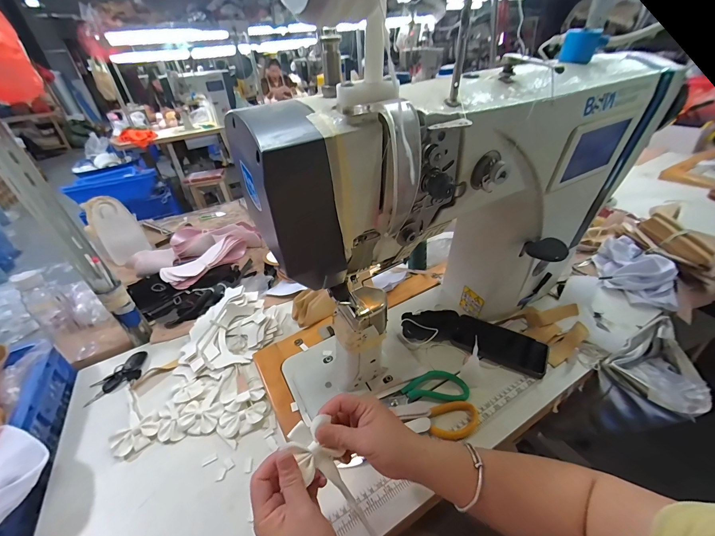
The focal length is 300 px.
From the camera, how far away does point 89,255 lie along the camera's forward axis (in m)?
0.550

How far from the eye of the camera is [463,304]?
2.000 feet

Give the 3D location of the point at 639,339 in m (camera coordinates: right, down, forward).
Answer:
(0.499, 0.127, 0.538)

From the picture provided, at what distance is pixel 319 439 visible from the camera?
0.324m

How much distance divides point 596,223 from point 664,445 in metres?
0.883

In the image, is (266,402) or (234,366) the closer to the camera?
(266,402)

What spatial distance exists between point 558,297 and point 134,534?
78.3 cm

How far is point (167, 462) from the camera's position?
1.458 feet

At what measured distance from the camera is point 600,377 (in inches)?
19.89

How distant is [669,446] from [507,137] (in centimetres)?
138.2

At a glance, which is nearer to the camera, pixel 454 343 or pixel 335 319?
pixel 335 319

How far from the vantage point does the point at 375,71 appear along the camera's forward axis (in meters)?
0.220

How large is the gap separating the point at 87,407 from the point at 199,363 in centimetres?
18.9

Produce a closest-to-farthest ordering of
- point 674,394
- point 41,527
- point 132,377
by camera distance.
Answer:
point 41,527
point 674,394
point 132,377

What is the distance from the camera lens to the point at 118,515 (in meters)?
0.395

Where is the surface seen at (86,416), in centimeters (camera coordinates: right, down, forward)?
(-45.5, 25.0, 51.1)

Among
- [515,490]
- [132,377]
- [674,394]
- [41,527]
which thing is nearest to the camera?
[515,490]

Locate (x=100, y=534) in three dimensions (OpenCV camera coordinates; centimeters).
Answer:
(-32.0, 33.2, 37.8)

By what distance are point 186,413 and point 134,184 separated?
2285 millimetres

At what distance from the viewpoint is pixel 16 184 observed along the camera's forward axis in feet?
1.507

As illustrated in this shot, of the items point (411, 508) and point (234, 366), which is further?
point (234, 366)

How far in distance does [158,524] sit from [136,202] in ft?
7.773

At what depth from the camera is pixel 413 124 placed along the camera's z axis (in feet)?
0.700
